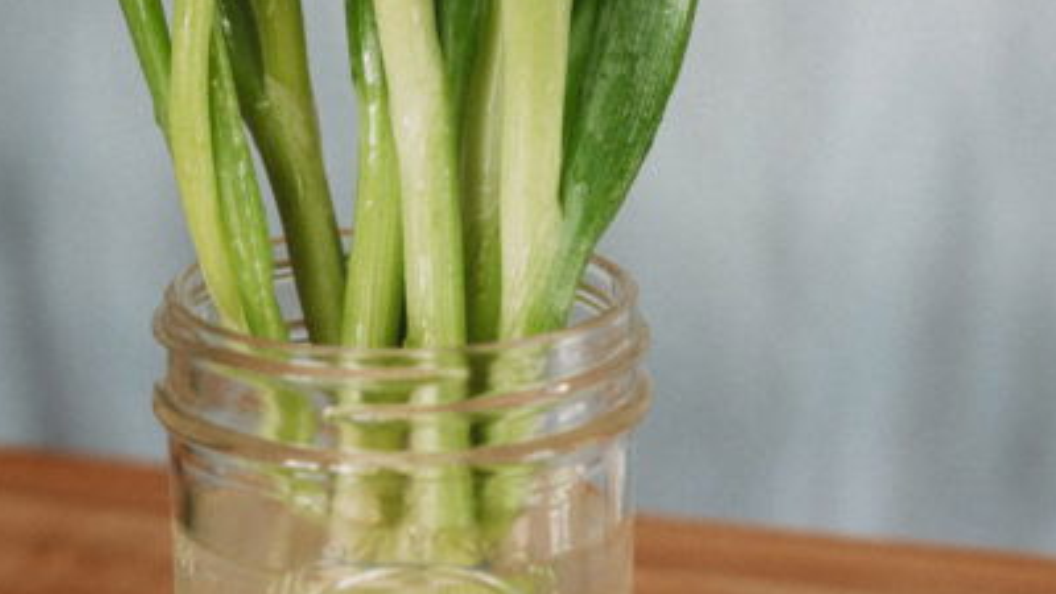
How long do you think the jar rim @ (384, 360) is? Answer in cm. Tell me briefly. About 7.2 centimetres, I think.
